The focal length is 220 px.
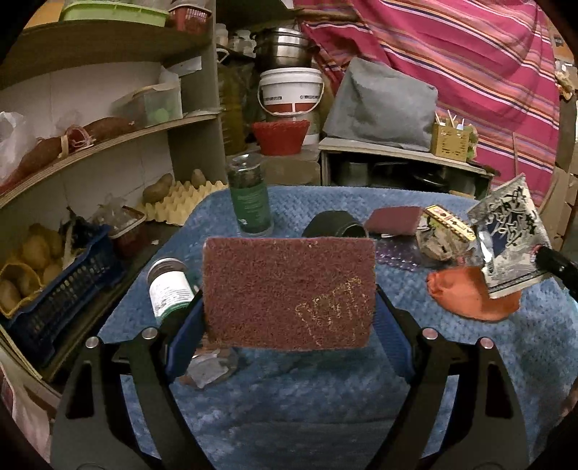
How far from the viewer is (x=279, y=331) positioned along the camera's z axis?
0.09 m

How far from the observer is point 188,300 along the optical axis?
18.7cm

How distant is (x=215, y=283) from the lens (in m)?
0.10

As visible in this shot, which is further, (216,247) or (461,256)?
(461,256)

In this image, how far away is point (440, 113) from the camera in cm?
88.1

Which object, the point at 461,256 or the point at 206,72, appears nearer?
the point at 461,256

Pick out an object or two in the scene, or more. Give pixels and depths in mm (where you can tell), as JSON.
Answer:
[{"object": "cabinet stand curved wooden shelves", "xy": [108, 141], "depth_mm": 324}, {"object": "white tiled wall", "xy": [90, 90]}]

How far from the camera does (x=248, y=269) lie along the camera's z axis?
0.325 ft

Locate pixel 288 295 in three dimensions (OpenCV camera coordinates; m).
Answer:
(0.000, 0.029, 0.096)

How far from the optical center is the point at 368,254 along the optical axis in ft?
0.32

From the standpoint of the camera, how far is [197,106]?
68.1cm

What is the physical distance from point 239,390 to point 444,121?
104.6 centimetres

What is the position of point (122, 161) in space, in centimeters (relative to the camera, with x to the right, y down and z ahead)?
(-57.2, -23.8, 58.4)

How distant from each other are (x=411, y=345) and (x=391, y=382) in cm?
13.8

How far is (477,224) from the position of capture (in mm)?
194

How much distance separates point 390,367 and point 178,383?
19.7cm

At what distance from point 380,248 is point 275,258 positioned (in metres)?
0.26
